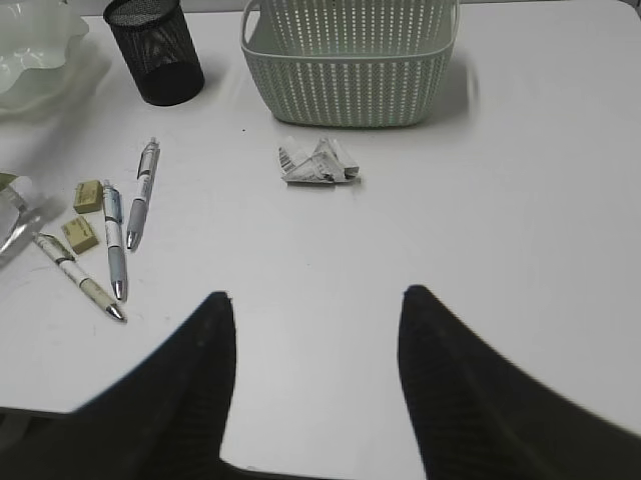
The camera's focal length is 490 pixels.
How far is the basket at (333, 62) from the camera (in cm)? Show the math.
Actual span ≈ 18.6 cm
Opposite edges: (247, 63), (447, 63)
Apparent span = 447 − 247 = 200 px
Depth = focal length × actual span / apparent span = 490 × 18.6 / 200 = 45.6 cm
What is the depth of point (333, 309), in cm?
38.2
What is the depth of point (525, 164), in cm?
45.8
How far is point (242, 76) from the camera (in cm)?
59.3
